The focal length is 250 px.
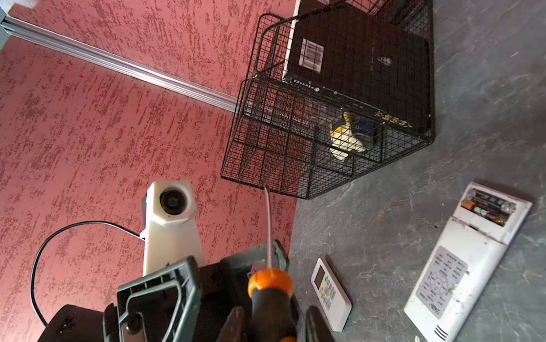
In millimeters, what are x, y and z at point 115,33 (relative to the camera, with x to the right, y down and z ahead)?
(-439, -354, 695)

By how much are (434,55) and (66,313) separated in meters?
0.52

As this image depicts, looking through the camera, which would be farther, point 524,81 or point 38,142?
point 38,142

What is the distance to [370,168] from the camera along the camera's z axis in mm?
443

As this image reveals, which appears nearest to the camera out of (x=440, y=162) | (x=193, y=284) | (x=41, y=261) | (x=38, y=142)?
(x=193, y=284)

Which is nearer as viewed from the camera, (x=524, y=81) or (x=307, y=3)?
(x=524, y=81)

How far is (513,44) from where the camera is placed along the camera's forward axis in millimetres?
264

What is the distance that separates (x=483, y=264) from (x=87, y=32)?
978 mm

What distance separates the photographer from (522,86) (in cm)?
24.4

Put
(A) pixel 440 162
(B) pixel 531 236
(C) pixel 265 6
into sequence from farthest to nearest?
(C) pixel 265 6, (A) pixel 440 162, (B) pixel 531 236

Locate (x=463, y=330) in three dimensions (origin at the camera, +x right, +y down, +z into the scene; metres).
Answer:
(0.183, 0.144, 0.234)

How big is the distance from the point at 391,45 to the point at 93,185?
775 mm

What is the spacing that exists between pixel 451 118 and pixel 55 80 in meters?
0.98

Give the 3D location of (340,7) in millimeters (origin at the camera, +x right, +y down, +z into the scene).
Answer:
(91, -208, 344)

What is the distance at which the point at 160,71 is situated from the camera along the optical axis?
31.67 inches

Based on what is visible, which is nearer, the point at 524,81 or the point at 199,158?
the point at 524,81

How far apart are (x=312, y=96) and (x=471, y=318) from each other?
0.861 feet

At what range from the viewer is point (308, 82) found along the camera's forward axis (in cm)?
29.7

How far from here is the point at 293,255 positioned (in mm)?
691

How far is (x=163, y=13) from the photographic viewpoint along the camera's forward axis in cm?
60.3

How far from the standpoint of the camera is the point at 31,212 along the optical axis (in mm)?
631

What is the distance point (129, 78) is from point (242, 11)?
46.2 centimetres

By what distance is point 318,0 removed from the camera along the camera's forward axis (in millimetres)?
336
